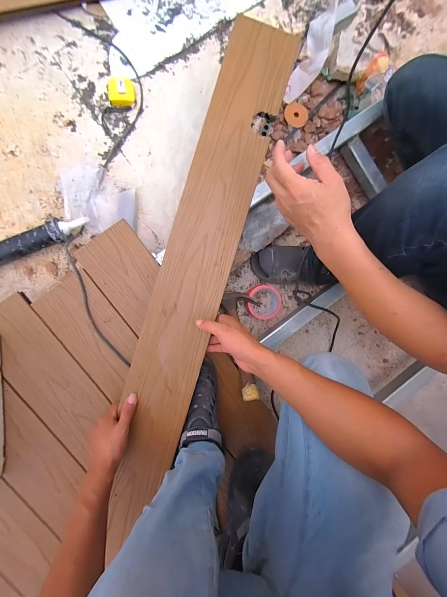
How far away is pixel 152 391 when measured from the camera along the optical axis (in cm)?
50.7

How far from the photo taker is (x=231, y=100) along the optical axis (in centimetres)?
48.5

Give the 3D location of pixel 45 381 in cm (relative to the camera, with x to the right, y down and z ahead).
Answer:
(-40.3, 18.9, 55.2)

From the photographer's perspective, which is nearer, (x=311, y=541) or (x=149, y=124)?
(x=311, y=541)

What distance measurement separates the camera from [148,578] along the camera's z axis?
208 millimetres

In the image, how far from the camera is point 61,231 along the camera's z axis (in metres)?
0.610

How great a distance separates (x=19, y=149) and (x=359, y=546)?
106.4 centimetres

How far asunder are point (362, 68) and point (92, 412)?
113.0 centimetres

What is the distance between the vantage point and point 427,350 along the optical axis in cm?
32.5

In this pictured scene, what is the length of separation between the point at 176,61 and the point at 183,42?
0.053 meters

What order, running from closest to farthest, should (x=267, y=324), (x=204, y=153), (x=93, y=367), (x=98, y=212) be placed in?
(x=204, y=153) → (x=93, y=367) → (x=98, y=212) → (x=267, y=324)

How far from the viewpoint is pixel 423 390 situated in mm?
805

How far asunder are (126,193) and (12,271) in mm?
367

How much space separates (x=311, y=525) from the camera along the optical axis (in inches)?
13.77

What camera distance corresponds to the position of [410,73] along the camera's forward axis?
527mm

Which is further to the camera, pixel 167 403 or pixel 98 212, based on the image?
pixel 98 212

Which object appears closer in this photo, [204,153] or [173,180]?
[204,153]

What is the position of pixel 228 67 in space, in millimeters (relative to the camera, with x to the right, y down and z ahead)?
(9, -457, 482)

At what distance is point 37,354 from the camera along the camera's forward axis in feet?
1.821

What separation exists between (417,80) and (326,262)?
1.638 ft

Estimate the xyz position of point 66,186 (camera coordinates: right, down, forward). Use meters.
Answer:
(-0.412, -0.295, 0.642)

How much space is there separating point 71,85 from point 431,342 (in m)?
0.971

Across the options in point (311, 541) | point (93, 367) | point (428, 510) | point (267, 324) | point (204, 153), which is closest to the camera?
point (428, 510)
